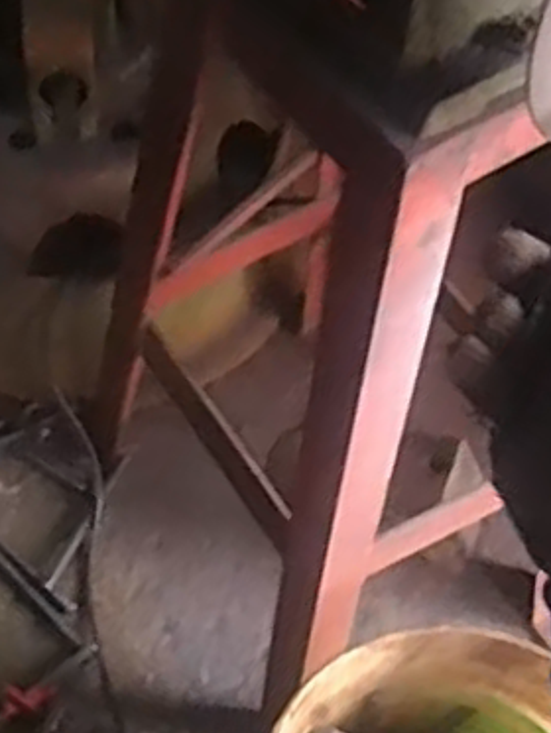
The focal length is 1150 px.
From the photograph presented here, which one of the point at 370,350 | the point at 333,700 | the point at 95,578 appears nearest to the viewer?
the point at 370,350

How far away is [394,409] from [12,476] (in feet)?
1.926

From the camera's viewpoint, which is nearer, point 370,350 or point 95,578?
point 370,350

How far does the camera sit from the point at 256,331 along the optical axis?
1.370 metres

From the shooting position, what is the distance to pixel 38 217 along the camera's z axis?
120.4 centimetres

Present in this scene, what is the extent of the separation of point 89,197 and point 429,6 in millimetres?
632

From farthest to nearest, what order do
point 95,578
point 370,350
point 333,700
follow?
point 95,578, point 333,700, point 370,350

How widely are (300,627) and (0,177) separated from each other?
22.59 inches

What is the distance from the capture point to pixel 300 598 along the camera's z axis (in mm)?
931

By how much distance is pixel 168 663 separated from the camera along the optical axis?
1.153 metres

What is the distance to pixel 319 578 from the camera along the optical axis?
912mm

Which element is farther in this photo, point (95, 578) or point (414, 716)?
point (95, 578)

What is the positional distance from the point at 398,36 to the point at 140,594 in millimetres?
703

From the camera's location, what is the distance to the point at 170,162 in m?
0.882

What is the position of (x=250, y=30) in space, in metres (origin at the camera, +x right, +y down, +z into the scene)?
(-0.017, -0.210, 0.758)

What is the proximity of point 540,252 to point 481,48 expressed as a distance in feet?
0.688

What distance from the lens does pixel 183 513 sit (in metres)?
1.234

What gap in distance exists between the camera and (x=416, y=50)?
2.133 ft

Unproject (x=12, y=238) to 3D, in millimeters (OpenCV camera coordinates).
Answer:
(-279, -135, 1218)

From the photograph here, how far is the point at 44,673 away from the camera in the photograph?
112.3cm

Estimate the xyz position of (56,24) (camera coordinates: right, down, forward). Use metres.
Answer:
(-0.194, -0.299, 1.035)
